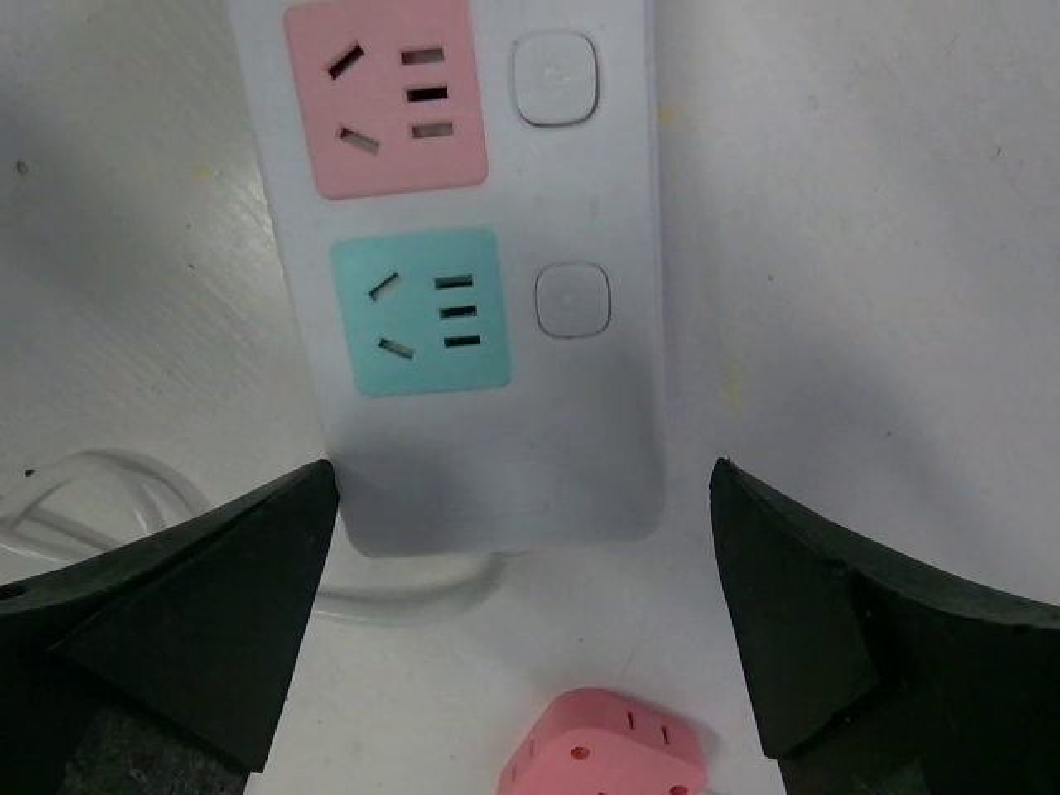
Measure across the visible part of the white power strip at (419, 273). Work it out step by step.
True size: about 7.6 cm
Edges: (287, 279), (659, 265)
Size in the image = sqrt((659 - 287)^2 + (279 - 265)^2) = 372 px
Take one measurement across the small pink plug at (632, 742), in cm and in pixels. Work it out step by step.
True size: about 5.8 cm
Edges: (522, 742), (699, 742)
Size in the image = 699 - 522 = 177 px
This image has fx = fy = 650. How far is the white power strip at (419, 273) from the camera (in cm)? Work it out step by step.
Depth = focal length * true size / size in the image = 650 * 7.6 / 372 = 13.3 cm
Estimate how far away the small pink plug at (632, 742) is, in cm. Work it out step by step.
Depth = focal length * true size / size in the image = 650 * 5.8 / 177 = 21.3 cm
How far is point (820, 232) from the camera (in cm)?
15.5
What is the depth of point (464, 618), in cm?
20.2
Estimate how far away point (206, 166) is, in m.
0.152
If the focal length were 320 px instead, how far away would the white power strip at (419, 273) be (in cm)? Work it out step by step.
Depth = focal length * true size / size in the image = 320 * 7.6 / 372 = 6.5 cm
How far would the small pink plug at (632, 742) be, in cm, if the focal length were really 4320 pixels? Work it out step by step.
Depth = focal length * true size / size in the image = 4320 * 5.8 / 177 = 141.6 cm
